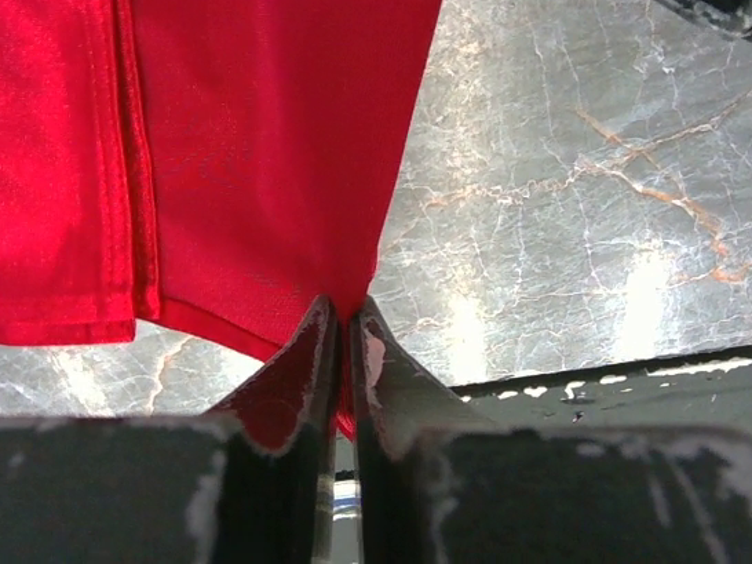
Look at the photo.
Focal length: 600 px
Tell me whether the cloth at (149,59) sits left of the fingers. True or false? true
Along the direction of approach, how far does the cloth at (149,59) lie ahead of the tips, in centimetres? In the gripper's forward direction, the gap from the tips to the cloth at (149,59) measures 6.3 centimetres.
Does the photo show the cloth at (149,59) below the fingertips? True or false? False.
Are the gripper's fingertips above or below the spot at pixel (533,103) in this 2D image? In the 2D image, the gripper's fingertips are below the spot at pixel (533,103).
